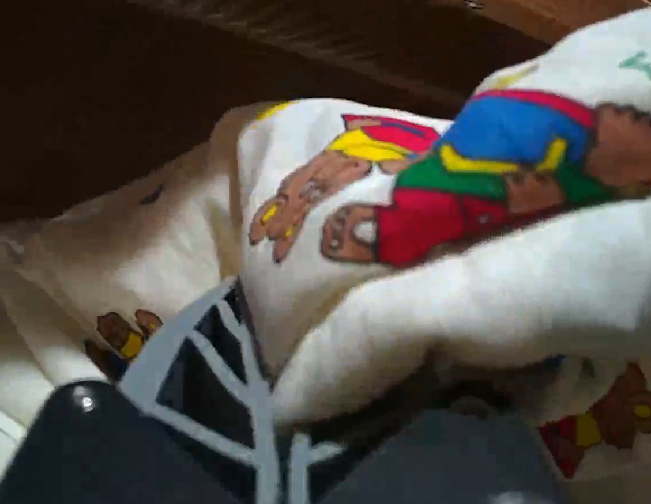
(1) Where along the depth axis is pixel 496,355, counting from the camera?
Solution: 7.6 centimeters
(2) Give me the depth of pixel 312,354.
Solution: 8.6 centimeters
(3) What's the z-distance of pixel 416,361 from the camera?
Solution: 8.0 centimeters
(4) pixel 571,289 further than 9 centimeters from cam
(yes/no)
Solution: No
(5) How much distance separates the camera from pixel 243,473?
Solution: 8.0 centimeters
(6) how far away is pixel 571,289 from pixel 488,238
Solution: 1.2 centimeters
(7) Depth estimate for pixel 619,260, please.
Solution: 7.1 centimeters
